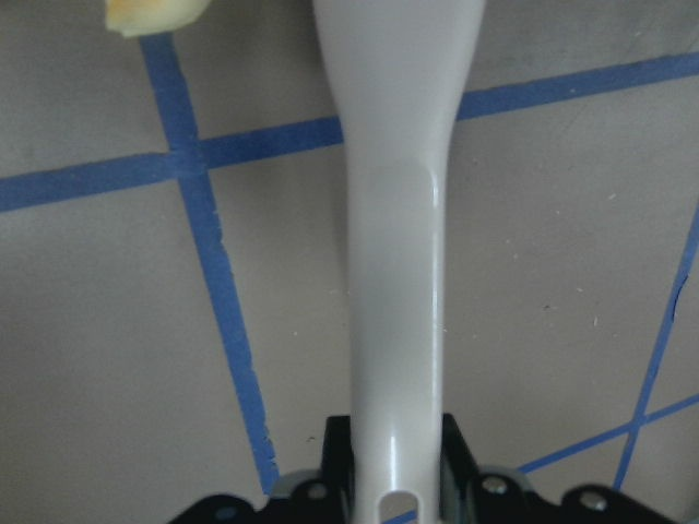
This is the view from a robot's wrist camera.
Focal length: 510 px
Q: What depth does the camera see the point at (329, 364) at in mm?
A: Maybe 224mm.
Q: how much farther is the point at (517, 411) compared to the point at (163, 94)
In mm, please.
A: It's 140mm farther away.
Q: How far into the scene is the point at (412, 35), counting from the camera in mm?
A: Roughly 106mm from the viewpoint.
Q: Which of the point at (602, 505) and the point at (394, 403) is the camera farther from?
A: The farther one is the point at (394, 403).
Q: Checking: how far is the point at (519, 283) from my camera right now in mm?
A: Around 242mm.
